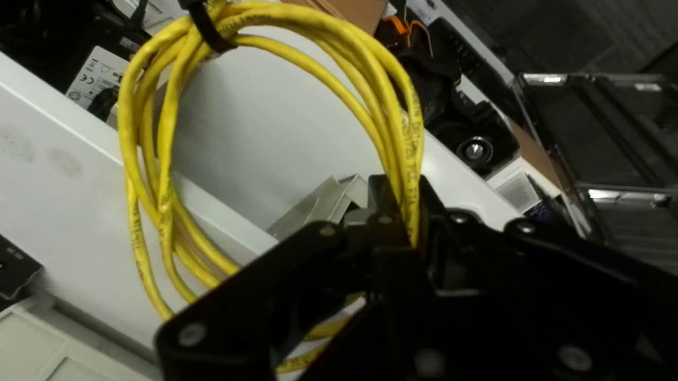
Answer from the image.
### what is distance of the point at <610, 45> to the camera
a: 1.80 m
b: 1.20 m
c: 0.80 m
a: 1.80 m

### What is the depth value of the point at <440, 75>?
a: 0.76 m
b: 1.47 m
a: 0.76 m

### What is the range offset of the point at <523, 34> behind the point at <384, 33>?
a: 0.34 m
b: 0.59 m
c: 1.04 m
c: 1.04 m

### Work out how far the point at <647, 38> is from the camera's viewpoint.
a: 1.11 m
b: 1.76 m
b: 1.76 m

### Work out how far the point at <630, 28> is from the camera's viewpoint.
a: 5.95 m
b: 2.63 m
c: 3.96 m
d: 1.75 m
d: 1.75 m

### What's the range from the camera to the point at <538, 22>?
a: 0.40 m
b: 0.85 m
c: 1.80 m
c: 1.80 m

